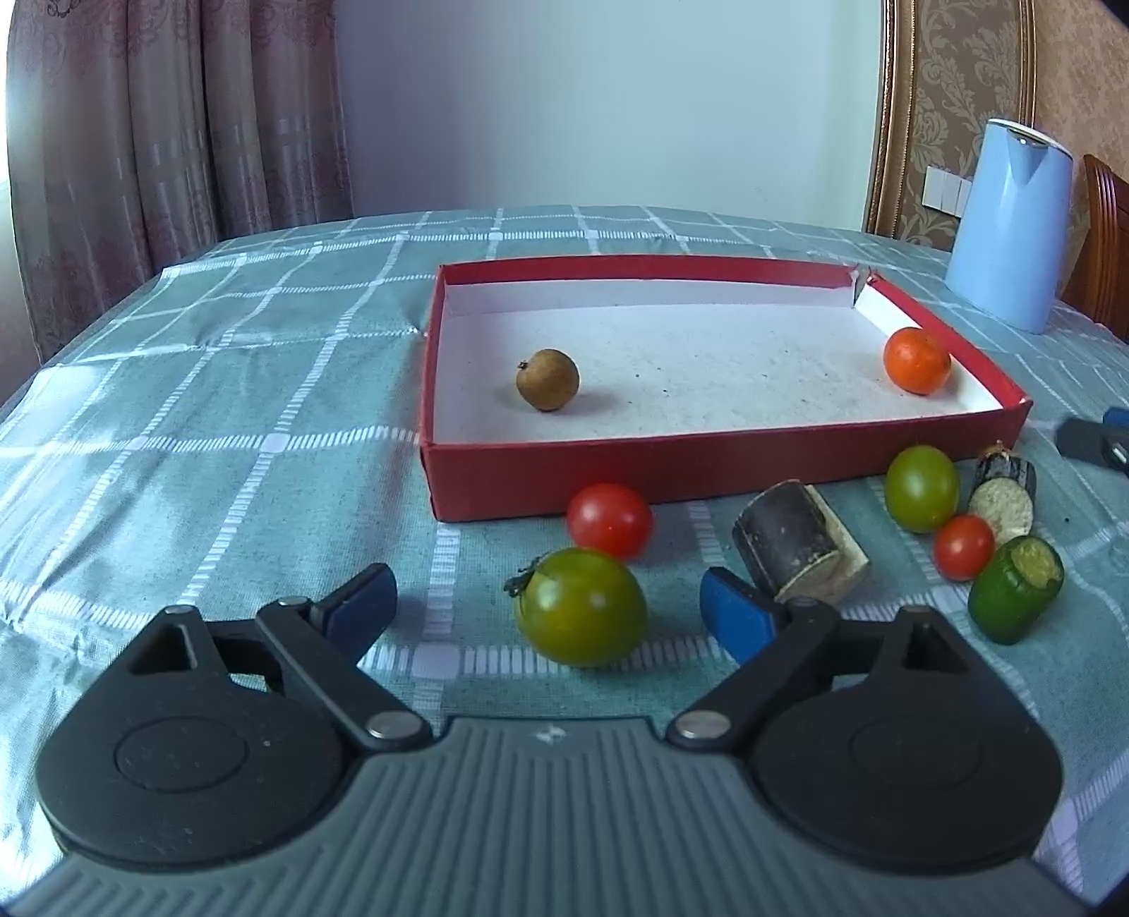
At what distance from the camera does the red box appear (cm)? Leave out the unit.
18.1
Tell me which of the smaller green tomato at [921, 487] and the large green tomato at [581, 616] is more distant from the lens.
smaller green tomato
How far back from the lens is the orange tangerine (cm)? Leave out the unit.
24.6
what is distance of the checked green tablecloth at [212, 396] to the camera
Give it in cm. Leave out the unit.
25.1
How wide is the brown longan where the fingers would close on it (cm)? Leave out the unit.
2.7
